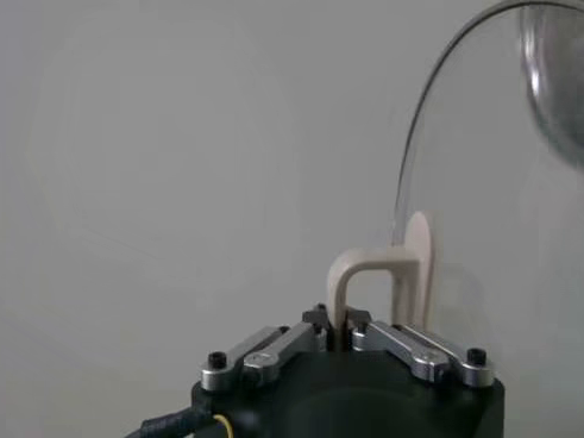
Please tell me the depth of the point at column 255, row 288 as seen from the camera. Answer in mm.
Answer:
651 mm
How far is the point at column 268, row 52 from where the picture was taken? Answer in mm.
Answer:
566 mm
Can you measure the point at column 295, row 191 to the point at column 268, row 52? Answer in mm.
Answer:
203 mm
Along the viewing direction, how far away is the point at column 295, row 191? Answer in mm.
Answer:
602 mm
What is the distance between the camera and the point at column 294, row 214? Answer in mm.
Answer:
610 mm
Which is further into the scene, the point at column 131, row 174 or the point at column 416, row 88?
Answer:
the point at column 131, row 174
